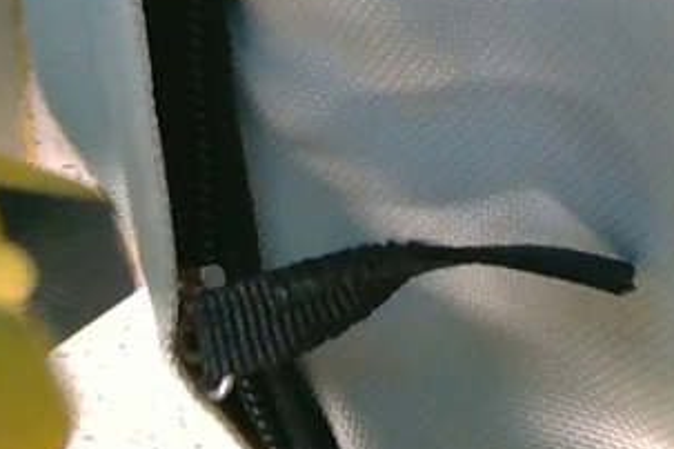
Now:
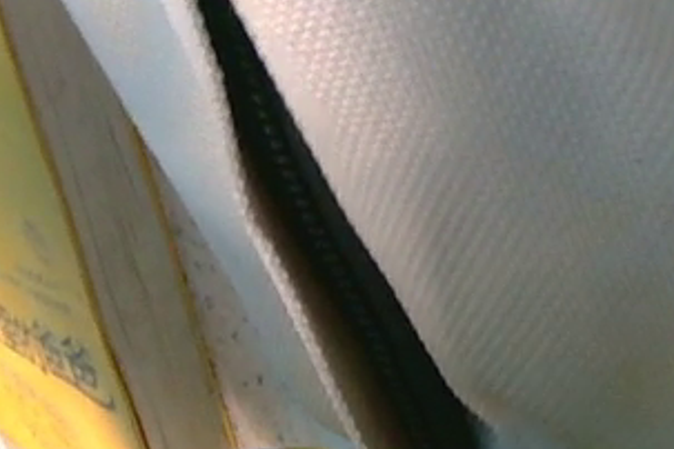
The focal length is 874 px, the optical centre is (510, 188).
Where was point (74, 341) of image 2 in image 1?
out of view
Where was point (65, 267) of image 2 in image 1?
out of view
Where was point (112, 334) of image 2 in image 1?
out of view
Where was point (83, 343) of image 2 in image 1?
out of view
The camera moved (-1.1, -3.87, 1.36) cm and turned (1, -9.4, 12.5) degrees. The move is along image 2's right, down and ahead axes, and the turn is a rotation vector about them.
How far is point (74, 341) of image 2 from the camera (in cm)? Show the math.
In image 1: out of view, so can't triangulate
Estimated depth: about 17.0 cm
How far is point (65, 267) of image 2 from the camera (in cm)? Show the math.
In image 1: out of view, so can't triangulate
Estimated depth: about 15.5 cm
